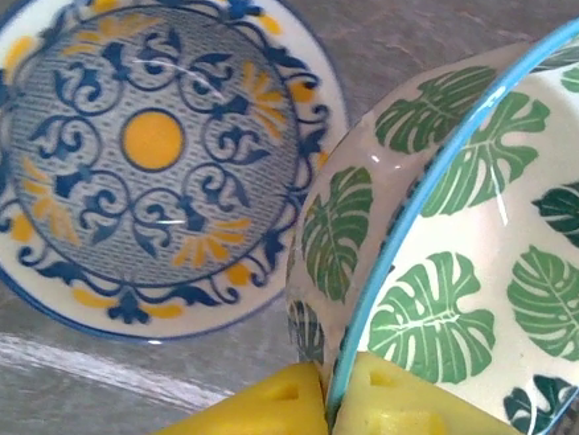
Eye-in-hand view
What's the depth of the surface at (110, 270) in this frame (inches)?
I'd estimate 7.3 in.
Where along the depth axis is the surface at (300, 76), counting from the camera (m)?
I'd estimate 0.184 m.
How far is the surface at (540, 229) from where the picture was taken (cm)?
Maybe 15.4 cm.
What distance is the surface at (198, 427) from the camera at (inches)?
Roughly 2.8 in.
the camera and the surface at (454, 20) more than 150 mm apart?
Yes.
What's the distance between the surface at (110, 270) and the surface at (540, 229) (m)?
I'd say 0.143 m.
